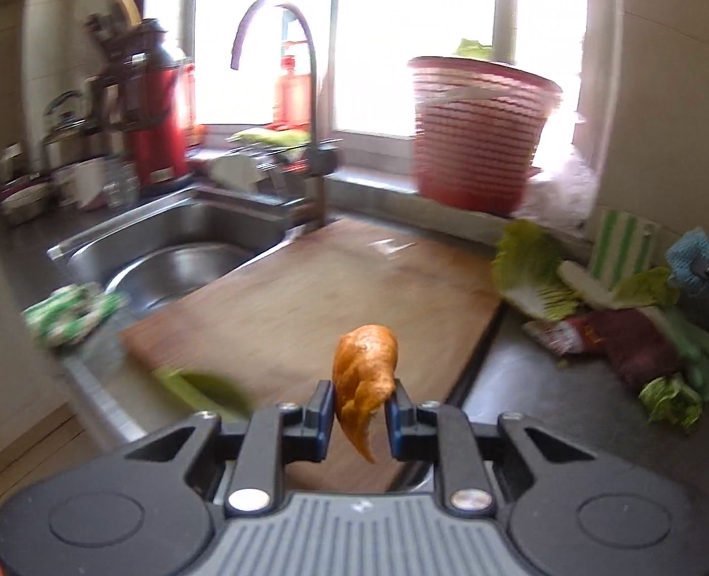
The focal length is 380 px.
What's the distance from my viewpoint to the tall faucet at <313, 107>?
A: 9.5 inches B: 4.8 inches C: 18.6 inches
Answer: C
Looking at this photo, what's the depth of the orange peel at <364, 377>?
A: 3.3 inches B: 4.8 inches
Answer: B
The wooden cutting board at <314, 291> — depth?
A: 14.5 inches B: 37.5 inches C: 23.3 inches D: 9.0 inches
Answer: A
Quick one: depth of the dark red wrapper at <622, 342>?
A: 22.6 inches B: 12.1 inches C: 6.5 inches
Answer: B
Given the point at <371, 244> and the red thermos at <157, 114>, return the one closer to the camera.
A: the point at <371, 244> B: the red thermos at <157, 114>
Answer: A
